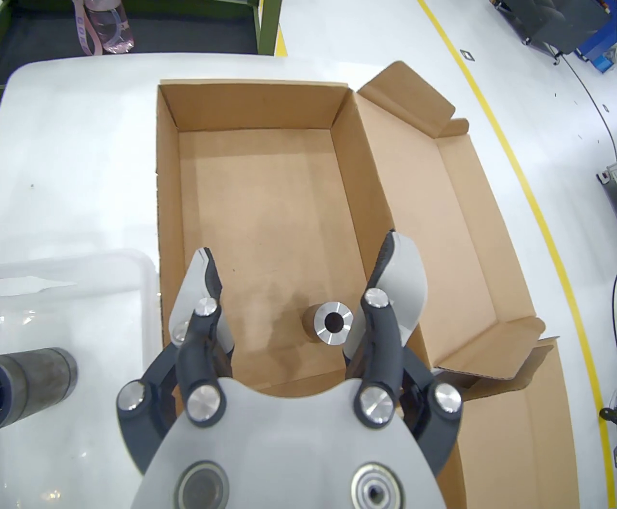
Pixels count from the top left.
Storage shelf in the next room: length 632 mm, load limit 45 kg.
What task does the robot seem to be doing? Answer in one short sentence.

It seems to be moving metal cylindrical parts into or out of a cardboard box.

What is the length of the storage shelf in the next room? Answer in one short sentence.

The storage shelf is 632 mm long.

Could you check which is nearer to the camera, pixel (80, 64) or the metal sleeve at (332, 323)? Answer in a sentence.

Looking at pixel (80, 64) and the metal sleeve at (332, 323), the camera sits closer to the metal sleeve at (332, 323).

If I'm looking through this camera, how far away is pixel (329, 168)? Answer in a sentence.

By my estimate, pixel (329, 168) is 12.0 inches from the camera.

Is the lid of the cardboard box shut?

No, it's open.

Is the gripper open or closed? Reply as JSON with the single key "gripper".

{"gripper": "open"}

